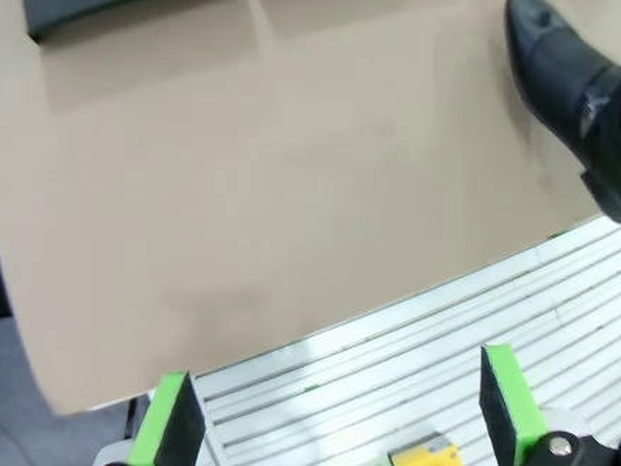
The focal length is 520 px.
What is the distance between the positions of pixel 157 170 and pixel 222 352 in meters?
0.179

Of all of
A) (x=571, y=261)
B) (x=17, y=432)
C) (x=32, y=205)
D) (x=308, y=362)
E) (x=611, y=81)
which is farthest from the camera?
(x=17, y=432)

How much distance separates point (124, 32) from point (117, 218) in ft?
0.628

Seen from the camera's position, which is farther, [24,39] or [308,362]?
[308,362]

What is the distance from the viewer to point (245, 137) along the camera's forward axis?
18.97 inches

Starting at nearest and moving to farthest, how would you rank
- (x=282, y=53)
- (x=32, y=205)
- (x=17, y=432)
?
(x=32, y=205) < (x=282, y=53) < (x=17, y=432)

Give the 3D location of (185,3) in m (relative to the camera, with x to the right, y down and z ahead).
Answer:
(-0.130, -0.235, 0.487)

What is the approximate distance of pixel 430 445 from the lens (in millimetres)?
578

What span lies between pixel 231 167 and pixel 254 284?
11.1 cm

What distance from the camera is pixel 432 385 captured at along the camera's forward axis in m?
0.621

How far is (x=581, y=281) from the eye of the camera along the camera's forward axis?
2.169 ft

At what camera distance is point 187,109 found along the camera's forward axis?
18.79 inches

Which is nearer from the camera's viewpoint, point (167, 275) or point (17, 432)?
point (167, 275)

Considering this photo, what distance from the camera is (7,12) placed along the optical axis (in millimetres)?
462

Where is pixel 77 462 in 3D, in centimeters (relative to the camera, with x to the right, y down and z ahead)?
(-66.1, 64.4, 125.8)

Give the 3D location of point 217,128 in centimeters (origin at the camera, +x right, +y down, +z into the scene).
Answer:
(-8.9, -9.8, 47.9)

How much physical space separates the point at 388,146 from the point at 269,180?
0.121 metres

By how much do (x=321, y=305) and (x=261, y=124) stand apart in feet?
0.590

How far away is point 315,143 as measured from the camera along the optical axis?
1.607 ft

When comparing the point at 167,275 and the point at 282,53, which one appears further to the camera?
the point at 282,53

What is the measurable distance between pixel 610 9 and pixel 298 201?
1.622 feet

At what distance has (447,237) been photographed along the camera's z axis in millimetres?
497

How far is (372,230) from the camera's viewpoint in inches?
19.21
